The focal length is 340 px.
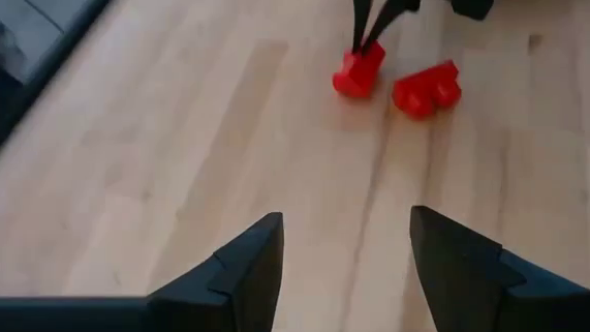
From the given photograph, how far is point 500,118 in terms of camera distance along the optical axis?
1.121 feet

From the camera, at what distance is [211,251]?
33.1cm

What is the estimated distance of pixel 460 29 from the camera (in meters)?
0.406

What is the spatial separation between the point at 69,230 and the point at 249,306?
0.387 meters

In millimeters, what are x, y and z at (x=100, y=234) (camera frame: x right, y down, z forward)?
(-208, 73, 363)

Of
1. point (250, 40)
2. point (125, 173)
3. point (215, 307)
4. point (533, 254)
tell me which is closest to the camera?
point (215, 307)

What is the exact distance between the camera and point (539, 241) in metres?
0.280

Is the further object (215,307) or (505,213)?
(505,213)

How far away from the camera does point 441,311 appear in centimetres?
8.0

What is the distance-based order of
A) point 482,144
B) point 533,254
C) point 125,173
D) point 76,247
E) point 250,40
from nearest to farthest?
point 533,254
point 482,144
point 76,247
point 125,173
point 250,40

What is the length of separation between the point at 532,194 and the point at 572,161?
54mm

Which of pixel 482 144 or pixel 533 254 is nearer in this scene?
pixel 533 254

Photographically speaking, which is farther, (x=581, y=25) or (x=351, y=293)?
(x=581, y=25)

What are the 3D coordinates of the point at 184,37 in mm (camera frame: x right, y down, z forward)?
(-159, -185, 491)

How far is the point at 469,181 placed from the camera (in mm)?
316

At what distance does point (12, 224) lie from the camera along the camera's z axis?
38.9cm

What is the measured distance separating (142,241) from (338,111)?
9.96 inches

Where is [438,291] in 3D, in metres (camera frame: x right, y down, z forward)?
(0.035, 0.031, 0.081)

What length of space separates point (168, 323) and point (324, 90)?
0.379 metres

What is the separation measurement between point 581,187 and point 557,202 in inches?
1.08

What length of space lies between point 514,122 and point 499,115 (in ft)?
0.051

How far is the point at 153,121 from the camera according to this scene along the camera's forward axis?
42.5 centimetres

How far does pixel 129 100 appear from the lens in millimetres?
450
